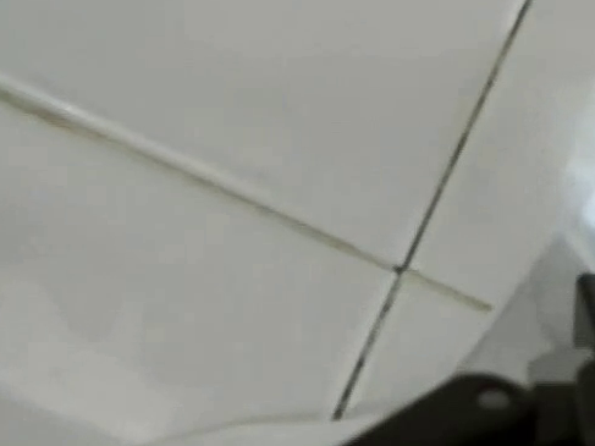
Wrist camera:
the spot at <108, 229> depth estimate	19.5 centimeters.
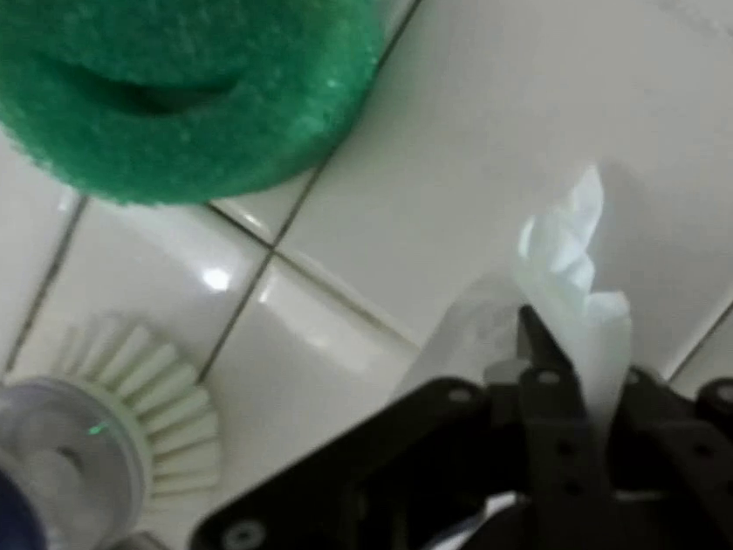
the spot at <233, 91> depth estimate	14.5 centimeters.
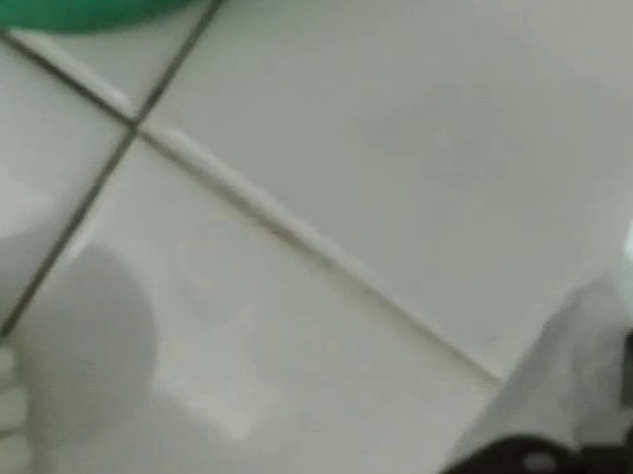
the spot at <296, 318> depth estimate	18.0 centimeters.
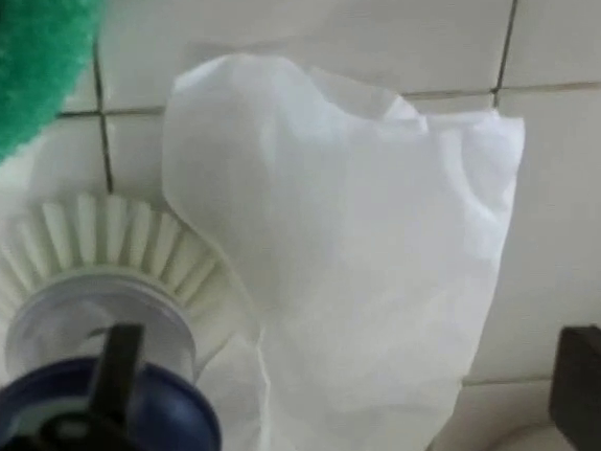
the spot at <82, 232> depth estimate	22.1 centimeters.
